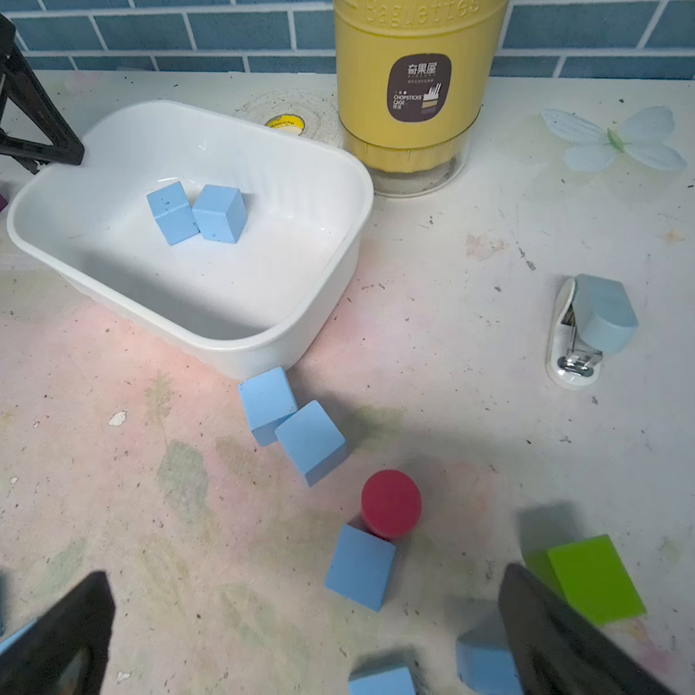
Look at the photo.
For a narrow frame that holds only half the photo, right or left, which half should go in so the green wooden cube at pixel (582, 570) is included?
[a] right
[b] left
a
In the camera image, does the green wooden cube at pixel (582, 570) fail to be on the gripper's right?
[a] yes
[b] no
b
